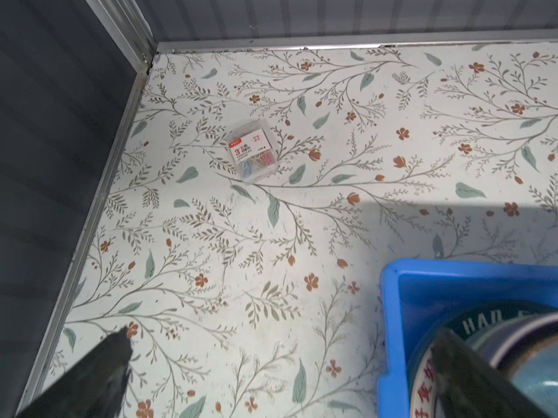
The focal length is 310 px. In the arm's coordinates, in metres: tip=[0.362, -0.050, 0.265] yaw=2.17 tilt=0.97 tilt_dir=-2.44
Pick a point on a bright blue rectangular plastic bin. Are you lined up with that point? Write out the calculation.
Bright blue rectangular plastic bin: at (427, 289)
Going straight down, the gripper lands at: (309, 350)
Error right in the picture ≈ 0.107 m
Error up in the picture ≈ 0.042 m
Picture right, in the arm's axes = (cos(yaw), sin(yaw)) = (cos(2.17), sin(2.17)) = (-0.564, 0.826)
Picture up, in the arm's axes = (-sin(yaw), cos(yaw)) = (-0.826, -0.564)
Move = error right × picture right + error up × picture up = 0.107 × (-0.564, 0.826) + 0.042 × (-0.826, -0.564) = (-0.095, 0.065) m
Target = tip + move = (0.362, -0.050) + (-0.095, 0.065) = (0.267, 0.015) m
Length of the move = √((-0.095)² + 0.065²) = 0.115 m
Lined up (within 0.02 m)? 0.115 ≥ 0.02, so no
